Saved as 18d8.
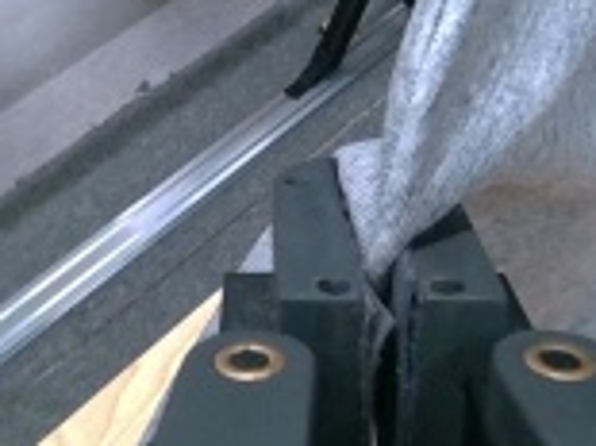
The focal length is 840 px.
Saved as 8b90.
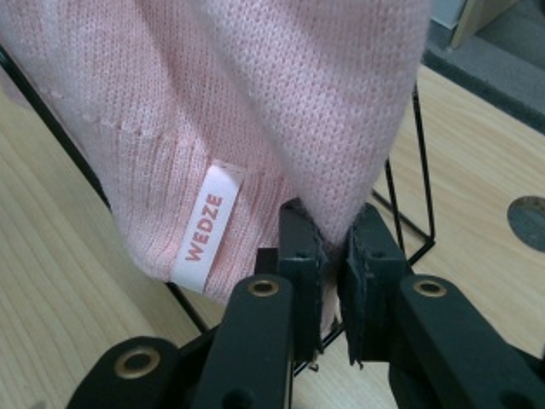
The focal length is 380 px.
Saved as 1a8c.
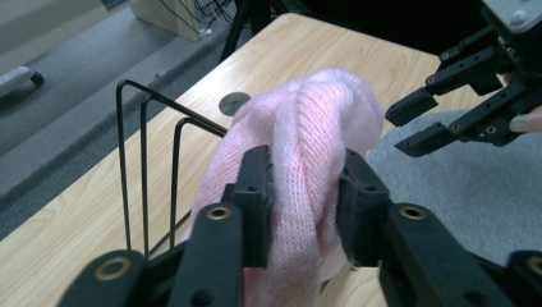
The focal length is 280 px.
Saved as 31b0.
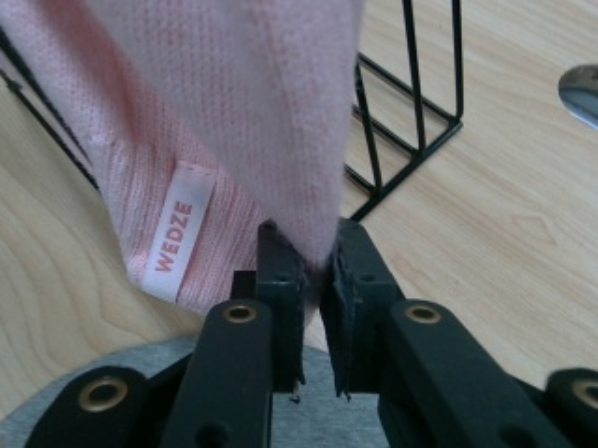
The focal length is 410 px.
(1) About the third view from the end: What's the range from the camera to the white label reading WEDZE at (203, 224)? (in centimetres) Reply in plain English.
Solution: The distance between the camera and the white label reading WEDZE at (203, 224) comes out to 13.2 cm.
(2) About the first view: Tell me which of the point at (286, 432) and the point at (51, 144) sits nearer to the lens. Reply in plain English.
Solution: In the depth comparison of the point at (286, 432) and the point at (51, 144), the closer one is the point at (286, 432).
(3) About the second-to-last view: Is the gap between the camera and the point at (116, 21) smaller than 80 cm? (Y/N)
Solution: N
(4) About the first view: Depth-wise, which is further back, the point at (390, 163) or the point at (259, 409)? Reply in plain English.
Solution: For the point at (390, 163) versus the point at (259, 409), the deeper object is the point at (390, 163).
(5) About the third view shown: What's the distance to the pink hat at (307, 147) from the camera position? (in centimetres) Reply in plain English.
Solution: The image puts the pink hat at (307, 147) at a depth of 8.9 cm.
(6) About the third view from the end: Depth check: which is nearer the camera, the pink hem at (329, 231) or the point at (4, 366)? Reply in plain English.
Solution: Between the point at (4, 366) and the pink hem at (329, 231), the nearer to the camera turns out to be the pink hem at (329, 231).
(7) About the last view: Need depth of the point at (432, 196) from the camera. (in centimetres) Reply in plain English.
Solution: The point at (432, 196) appears at a camera distance of 19.9 cm.
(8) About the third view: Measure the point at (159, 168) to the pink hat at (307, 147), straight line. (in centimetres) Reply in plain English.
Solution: The distance separating the point at (159, 168) and the pink hat at (307, 147) is roughly 30.2 cm.
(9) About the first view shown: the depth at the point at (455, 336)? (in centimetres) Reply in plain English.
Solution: From where the picture was taken, the point at (455, 336) is about 8.2 cm away.
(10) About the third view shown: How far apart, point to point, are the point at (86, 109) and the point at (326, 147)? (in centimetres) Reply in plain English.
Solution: The distance of the point at (86, 109) from the point at (326, 147) is about 151.3 cm.
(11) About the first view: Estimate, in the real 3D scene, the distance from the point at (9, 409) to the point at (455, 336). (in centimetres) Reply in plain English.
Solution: The vector from the point at (9, 409) to the point at (455, 336) has a length of 120.5 cm.
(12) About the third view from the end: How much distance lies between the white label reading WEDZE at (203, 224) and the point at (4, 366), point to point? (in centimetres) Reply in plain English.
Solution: Going straight from the white label reading WEDZE at (203, 224) to the point at (4, 366) covers 19.0 cm.
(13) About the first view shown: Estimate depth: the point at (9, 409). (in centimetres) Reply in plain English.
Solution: The camera sees the point at (9, 409) at a depth of 118.2 cm.
